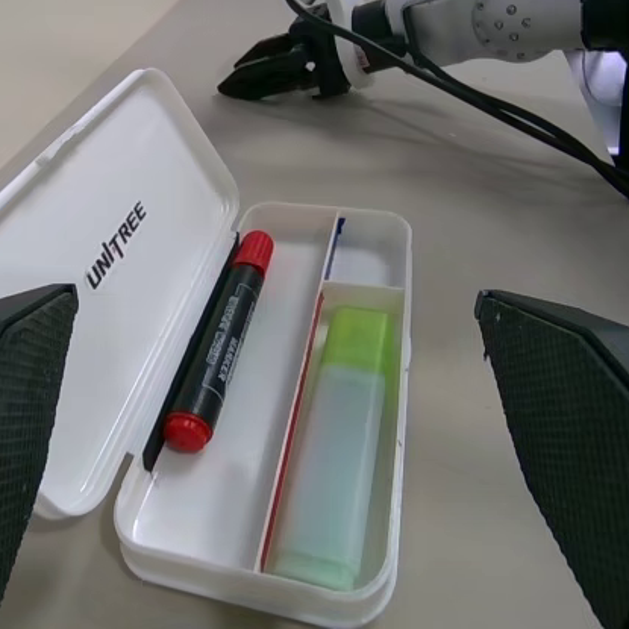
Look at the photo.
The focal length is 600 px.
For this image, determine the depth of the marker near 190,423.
21.1 cm
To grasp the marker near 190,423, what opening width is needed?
1.5 cm
